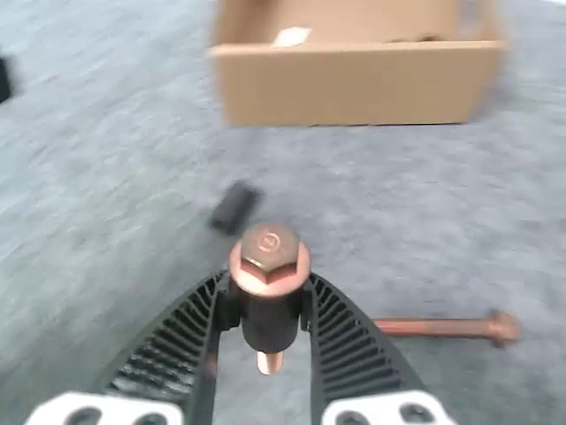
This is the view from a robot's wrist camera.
depth check: the loose copper bolt at (438, 328) vs the copper hex-head bolt at (270, 257), which is farther
Options: the copper hex-head bolt | the loose copper bolt
the loose copper bolt
Report the depth value at the surface at (266, 180).
Options: 41 cm | 29 cm | 58 cm | 20 cm
29 cm
Measure the straight-line distance from the copper hex-head bolt at (270, 257) to the black sleeve at (267, 323).
Options: 4 cm | 2 cm
2 cm
Which of these two is further from the camera: the surface at (301, 223), the surface at (188, 374)?
Options: the surface at (188, 374) | the surface at (301, 223)
the surface at (301, 223)
is the surface at (494, 189) nearer to camera compared to the black sleeve at (267, 323)
Options: No | Yes
No
